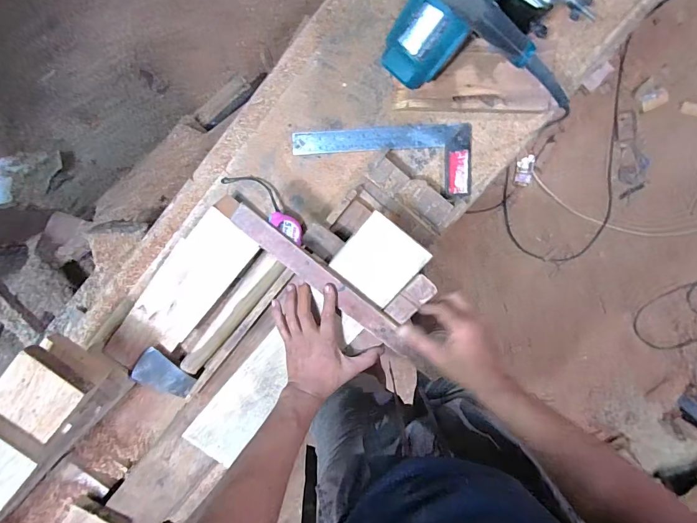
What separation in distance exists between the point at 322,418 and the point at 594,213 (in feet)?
3.882

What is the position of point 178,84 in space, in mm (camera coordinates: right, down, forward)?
(-700, -731, 1494)

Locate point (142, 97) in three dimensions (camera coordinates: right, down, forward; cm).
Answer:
(-84.0, -66.7, 147.5)

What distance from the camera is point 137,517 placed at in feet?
2.358

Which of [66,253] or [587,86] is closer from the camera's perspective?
[66,253]

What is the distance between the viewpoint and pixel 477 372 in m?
0.463

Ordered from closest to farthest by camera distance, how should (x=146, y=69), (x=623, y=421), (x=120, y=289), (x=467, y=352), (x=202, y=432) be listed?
1. (x=467, y=352)
2. (x=202, y=432)
3. (x=120, y=289)
4. (x=623, y=421)
5. (x=146, y=69)

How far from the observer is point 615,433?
1.320 metres

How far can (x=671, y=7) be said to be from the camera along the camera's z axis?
1.232m

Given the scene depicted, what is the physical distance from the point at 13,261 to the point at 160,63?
0.922 metres

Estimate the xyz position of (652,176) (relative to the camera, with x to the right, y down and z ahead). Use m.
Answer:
(1.114, -0.310, 1.321)

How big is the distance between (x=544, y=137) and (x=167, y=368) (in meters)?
1.281

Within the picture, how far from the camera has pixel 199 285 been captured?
2.160ft

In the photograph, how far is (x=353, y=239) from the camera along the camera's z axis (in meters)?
0.532

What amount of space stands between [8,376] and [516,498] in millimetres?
679

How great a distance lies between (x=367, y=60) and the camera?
60.9 cm

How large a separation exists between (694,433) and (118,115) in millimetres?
2399

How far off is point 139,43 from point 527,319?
1.842m

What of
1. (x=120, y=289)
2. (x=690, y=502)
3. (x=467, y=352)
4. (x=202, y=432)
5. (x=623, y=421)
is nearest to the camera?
(x=467, y=352)

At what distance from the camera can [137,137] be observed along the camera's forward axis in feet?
4.954

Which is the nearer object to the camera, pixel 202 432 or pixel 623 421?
pixel 202 432

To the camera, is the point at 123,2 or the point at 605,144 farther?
the point at 123,2

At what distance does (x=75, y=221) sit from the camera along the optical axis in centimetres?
115.7
